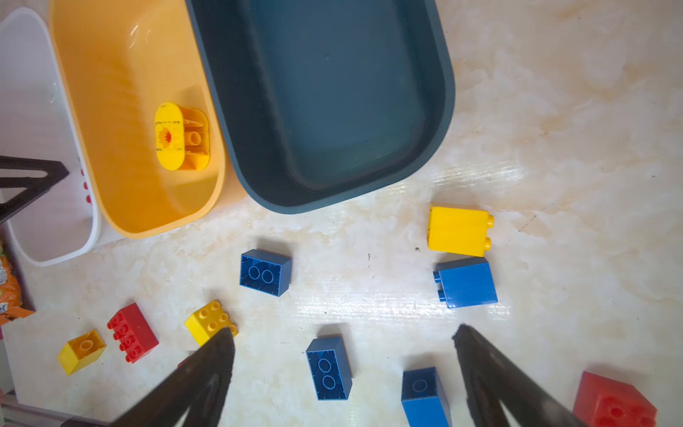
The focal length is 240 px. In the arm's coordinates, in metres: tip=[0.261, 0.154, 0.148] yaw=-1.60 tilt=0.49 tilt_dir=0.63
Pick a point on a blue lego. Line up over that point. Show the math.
Blue lego: pixel (326, 352)
Spot straight below the gripper: (387, 249)
Error right in the picture ≈ -0.055 m
Error up in the picture ≈ -0.095 m
Picture right, in the arm's axes = (cos(yaw), sin(yaw)) = (cos(-1.60), sin(-1.60)) = (-0.029, -1.000)
Picture up, in the arm's axes = (-sin(yaw), cos(yaw)) = (1.000, -0.029)
Move = error right × picture right + error up × picture up = -0.055 × (-0.029, -1.000) + (-0.095) × (1.000, -0.029) = (-0.093, 0.058) m
New position = tip + move = (0.261, 0.154) + (-0.093, 0.058) = (0.168, 0.212) m
Length of the move = √((-0.093)² + 0.058²) = 0.110 m
Already lined up (within 0.02 m)? 0.110 ≥ 0.02, so no
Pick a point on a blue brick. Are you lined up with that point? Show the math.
Blue brick: pixel (463, 276)
Spot straight below the gripper: (387, 249)
Error right in the picture ≈ 0.063 m
Error up in the picture ≈ -0.012 m
Picture right, in the arm's axes = (cos(yaw), sin(yaw)) = (cos(-1.60), sin(-1.60)) = (-0.029, -1.000)
Picture up, in the arm's axes = (-sin(yaw), cos(yaw)) = (1.000, -0.029)
Move = error right × picture right + error up × picture up = 0.063 × (-0.029, -1.000) + (-0.012) × (1.000, -0.029) = (-0.014, -0.063) m
New position = tip + move = (0.261, 0.154) + (-0.014, -0.063) = (0.247, 0.091) m
Length of the move = √((-0.014)² + (-0.063)²) = 0.065 m
Lined up (within 0.02 m)? 0.065 ≥ 0.02, so no
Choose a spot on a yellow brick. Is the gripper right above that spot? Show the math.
Yellow brick: pixel (459, 226)
Spot straight below the gripper: (387, 249)
Error right in the picture ≈ 0.056 m
Error up in the picture ≈ 0.029 m
Picture right, in the arm's axes = (cos(yaw), sin(yaw)) = (cos(-1.60), sin(-1.60)) = (-0.029, -1.000)
Picture up, in the arm's axes = (-sin(yaw), cos(yaw)) = (1.000, -0.029)
Move = error right × picture right + error up × picture up = 0.056 × (-0.029, -1.000) + 0.029 × (1.000, -0.029) = (0.027, -0.057) m
New position = tip + move = (0.261, 0.154) + (0.027, -0.057) = (0.288, 0.097) m
Length of the move = √(0.027² + (-0.057)²) = 0.063 m
Lined up (within 0.02 m)? 0.063 ≥ 0.02, so no
